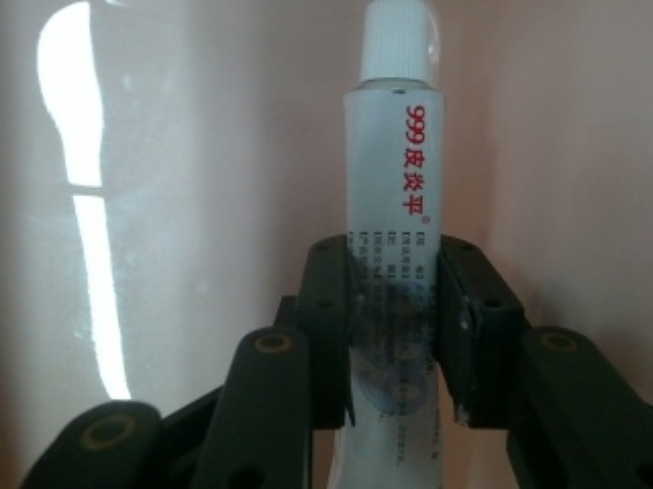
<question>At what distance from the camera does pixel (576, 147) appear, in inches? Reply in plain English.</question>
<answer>Pixel (576, 147) appears at a camera distance of 3.7 inches.</answer>
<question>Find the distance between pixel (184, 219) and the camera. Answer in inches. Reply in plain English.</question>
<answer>The camera sees pixel (184, 219) at a depth of 5.4 inches.</answer>
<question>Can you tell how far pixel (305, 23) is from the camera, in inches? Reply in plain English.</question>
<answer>The estimated depth of pixel (305, 23) from the camera is 5.4 inches.</answer>
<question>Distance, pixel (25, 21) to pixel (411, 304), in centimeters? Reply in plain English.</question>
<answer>Going straight from pixel (25, 21) to pixel (411, 304) covers 12.2 centimeters.</answer>
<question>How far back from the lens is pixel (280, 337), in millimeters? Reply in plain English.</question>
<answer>The camera is separated from pixel (280, 337) by 74 millimeters.</answer>
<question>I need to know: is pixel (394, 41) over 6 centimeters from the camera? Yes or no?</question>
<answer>yes</answer>
